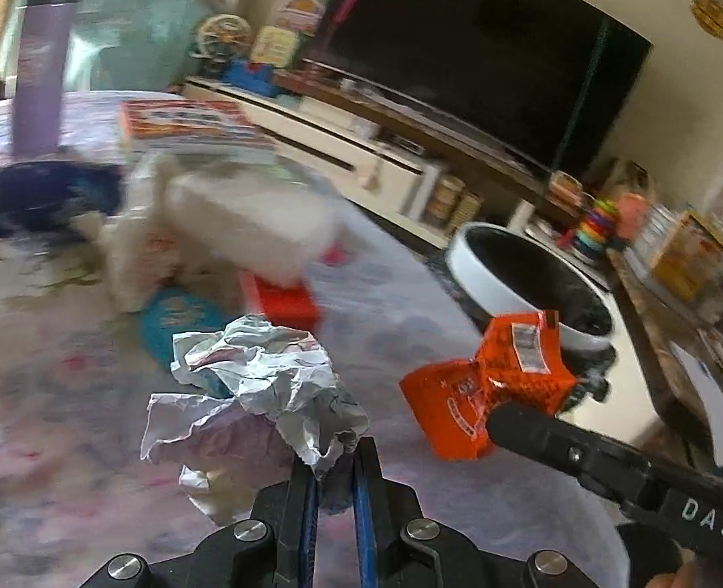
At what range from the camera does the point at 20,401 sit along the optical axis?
0.153 meters

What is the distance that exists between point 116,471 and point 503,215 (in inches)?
65.51

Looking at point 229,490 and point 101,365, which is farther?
point 101,365

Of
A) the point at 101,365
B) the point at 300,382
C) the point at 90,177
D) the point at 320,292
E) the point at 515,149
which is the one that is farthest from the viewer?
the point at 515,149

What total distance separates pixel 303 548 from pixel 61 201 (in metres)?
0.260

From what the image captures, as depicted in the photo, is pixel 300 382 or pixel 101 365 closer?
pixel 300 382

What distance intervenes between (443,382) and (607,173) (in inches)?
68.31

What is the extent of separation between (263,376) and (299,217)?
123mm

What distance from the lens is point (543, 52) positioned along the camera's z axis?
1.217 meters

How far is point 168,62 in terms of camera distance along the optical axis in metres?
1.414

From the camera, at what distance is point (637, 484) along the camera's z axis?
0.121 meters

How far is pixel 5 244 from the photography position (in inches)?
8.96

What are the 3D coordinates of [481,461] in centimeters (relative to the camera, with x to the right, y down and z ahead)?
(7.5, 10.0, 23.4)

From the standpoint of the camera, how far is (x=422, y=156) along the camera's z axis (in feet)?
4.784

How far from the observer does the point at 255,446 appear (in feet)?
0.350

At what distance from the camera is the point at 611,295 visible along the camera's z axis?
39.75 inches

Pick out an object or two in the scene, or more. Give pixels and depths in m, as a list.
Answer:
- purple bottle [41,67]: 0.238 m
- TV [476,41]: 1.292 m
- white-rimmed black bin [536,281]: 0.497 m
- red box [281,302]: 0.202 m
- white tissue pack [255,222]: 0.199 m
- blue bag [41,201]: 0.207 m

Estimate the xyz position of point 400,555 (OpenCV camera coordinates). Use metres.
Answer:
(0.008, 0.050, 0.070)
